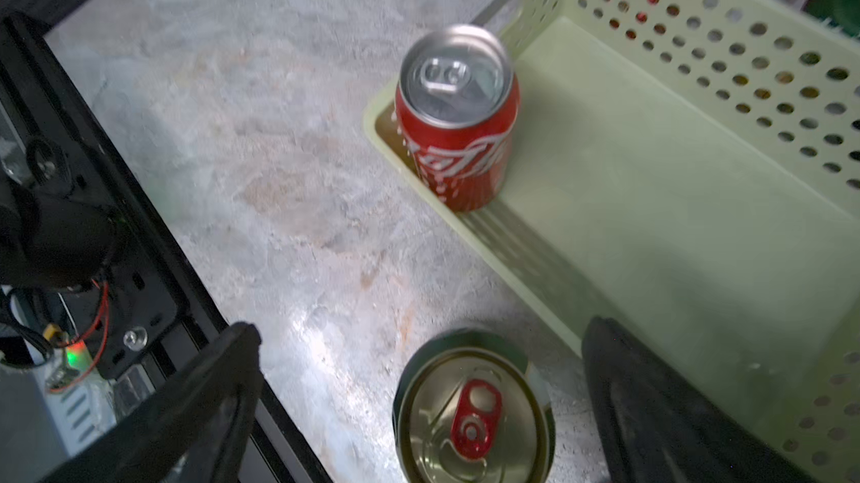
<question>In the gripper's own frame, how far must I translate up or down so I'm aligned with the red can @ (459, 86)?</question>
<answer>up: 55 millimetres</answer>
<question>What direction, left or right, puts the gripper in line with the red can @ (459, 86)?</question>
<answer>right</answer>
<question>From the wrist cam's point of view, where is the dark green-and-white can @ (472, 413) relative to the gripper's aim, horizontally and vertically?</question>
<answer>right: 25 millimetres / down: 66 millimetres</answer>
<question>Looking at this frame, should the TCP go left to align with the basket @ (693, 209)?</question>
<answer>no</answer>
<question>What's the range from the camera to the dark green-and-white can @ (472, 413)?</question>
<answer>157 millimetres</answer>
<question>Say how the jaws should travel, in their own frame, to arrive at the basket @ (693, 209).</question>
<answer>right: 198 millimetres / down: 33 millimetres / forward: 157 millimetres</answer>
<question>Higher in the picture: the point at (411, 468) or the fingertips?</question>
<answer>the fingertips</answer>
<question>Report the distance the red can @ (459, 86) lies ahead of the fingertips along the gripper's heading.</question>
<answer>119 millimetres</answer>
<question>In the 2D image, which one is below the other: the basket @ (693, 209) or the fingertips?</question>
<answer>the fingertips</answer>
